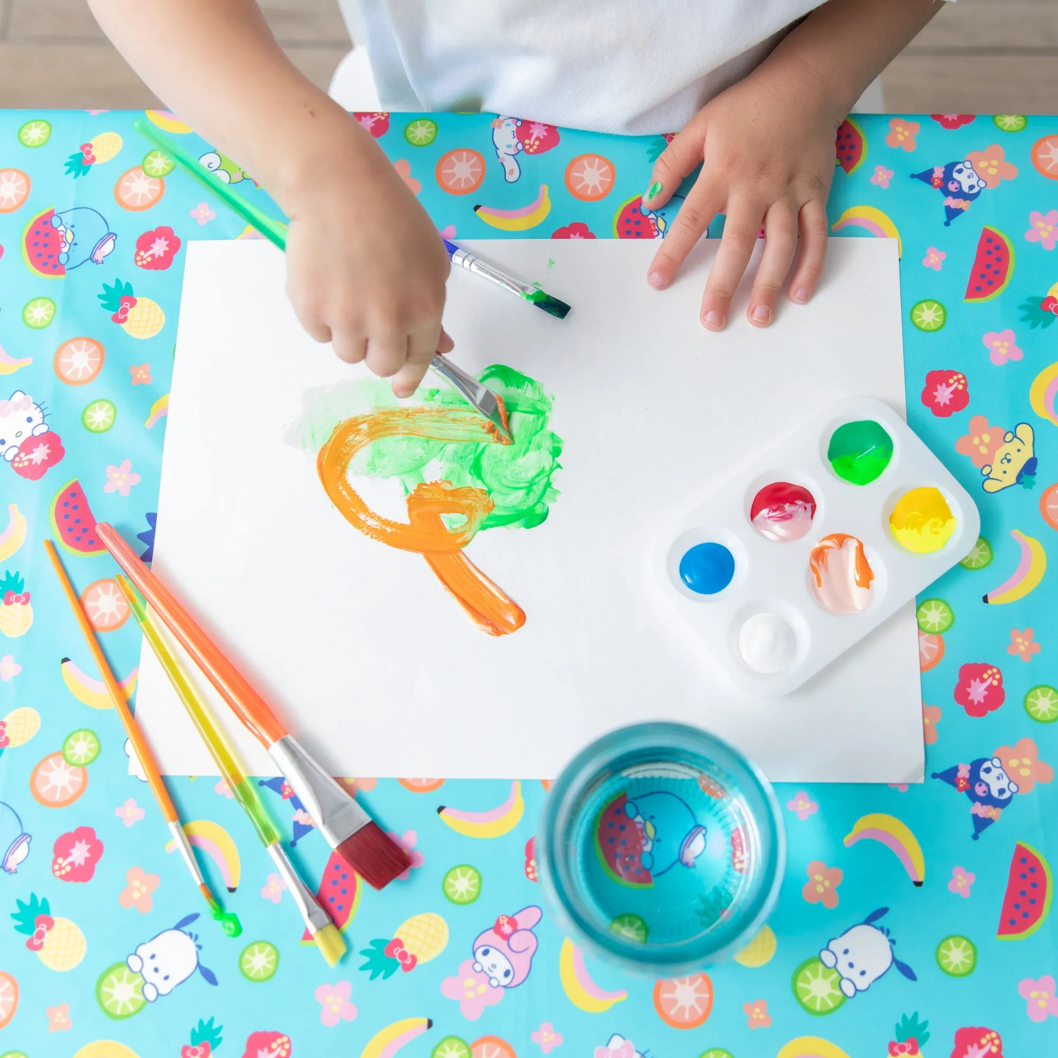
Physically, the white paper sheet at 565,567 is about 296 millimeters in length.
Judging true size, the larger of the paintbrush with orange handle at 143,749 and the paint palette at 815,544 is the paintbrush with orange handle.
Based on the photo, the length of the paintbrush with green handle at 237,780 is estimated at 168 millimeters.
